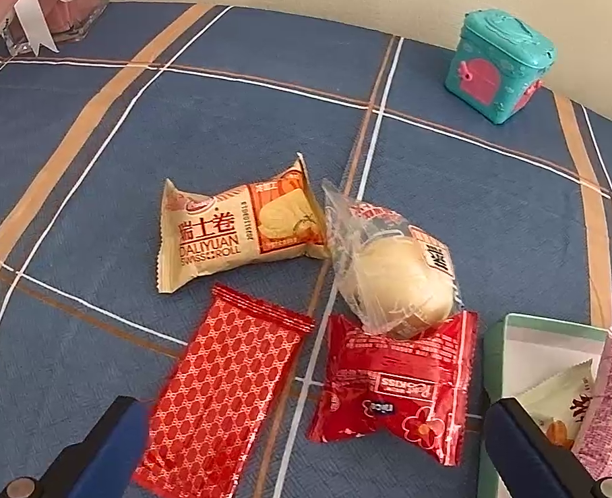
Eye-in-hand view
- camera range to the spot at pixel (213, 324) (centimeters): 21.3
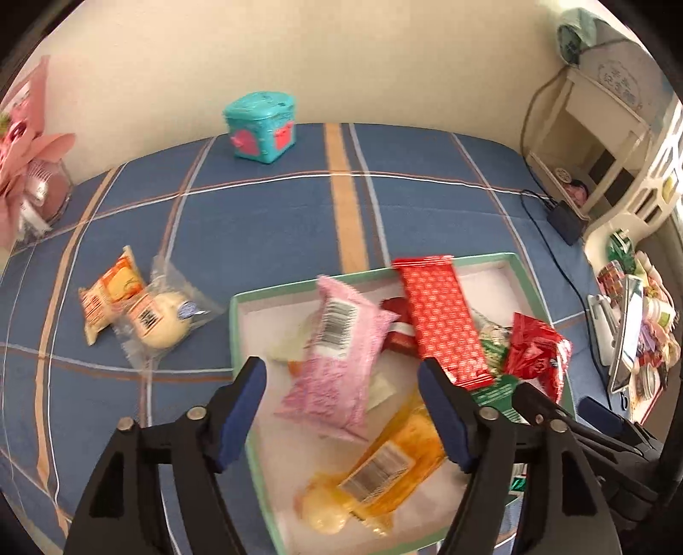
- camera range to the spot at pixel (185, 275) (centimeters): 23.3
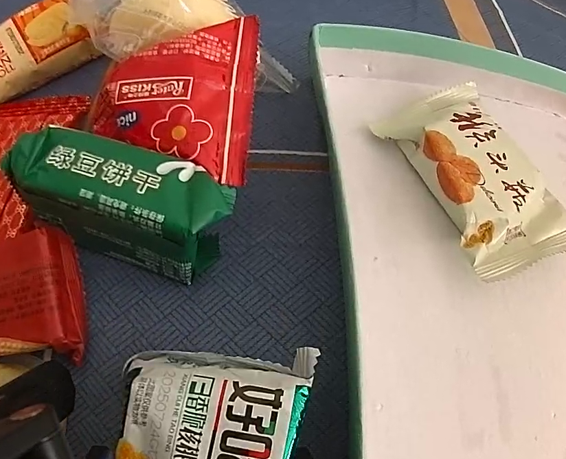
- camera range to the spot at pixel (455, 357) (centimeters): 13.7
